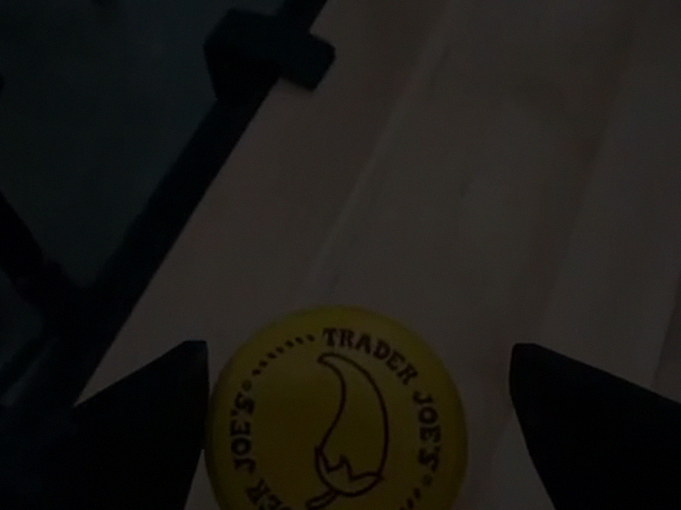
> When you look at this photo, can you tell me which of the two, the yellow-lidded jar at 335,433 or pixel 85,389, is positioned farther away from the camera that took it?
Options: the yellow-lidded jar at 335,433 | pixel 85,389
pixel 85,389
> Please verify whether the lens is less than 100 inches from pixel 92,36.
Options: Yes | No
Yes
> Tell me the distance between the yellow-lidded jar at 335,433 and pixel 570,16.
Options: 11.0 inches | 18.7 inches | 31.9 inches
11.0 inches
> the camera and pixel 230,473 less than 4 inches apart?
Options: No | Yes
Yes
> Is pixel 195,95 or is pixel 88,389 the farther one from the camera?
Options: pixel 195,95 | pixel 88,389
pixel 195,95
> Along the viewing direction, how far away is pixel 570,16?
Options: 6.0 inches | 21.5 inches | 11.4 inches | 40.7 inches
11.4 inches
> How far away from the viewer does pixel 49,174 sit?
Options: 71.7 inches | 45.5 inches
45.5 inches
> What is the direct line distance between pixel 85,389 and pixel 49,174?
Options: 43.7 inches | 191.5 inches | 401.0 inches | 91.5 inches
43.7 inches
